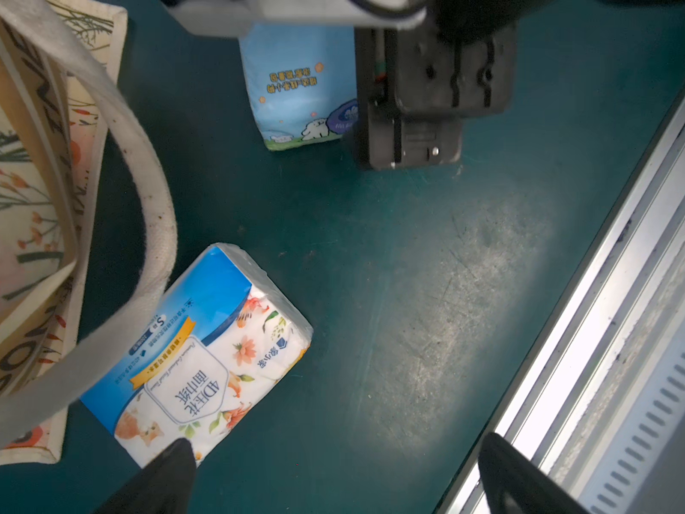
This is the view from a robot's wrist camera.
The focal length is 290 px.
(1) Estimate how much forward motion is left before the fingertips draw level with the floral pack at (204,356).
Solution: 0.066 metres from the fingertips.
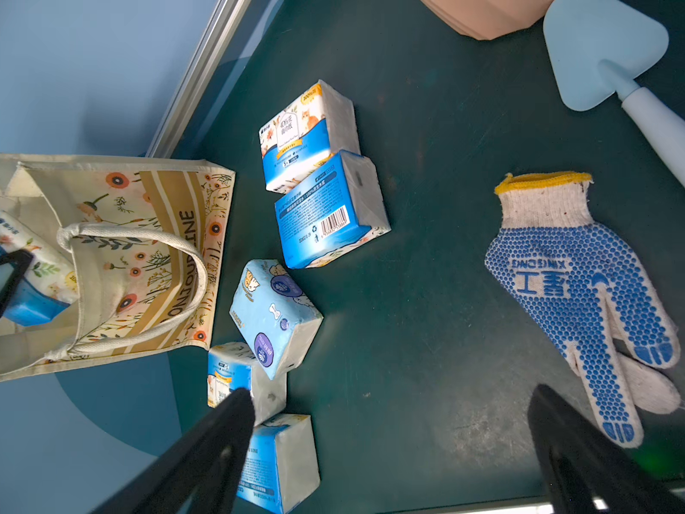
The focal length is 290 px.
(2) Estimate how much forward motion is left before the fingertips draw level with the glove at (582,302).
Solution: 0.129 metres from the fingertips.
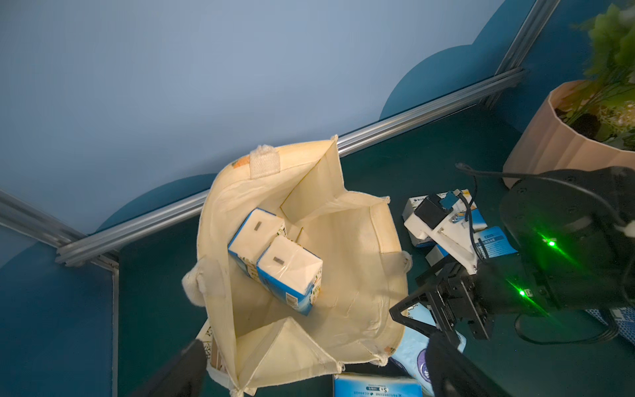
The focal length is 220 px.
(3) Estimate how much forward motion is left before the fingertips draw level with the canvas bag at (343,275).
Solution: 0.257 metres from the fingertips.
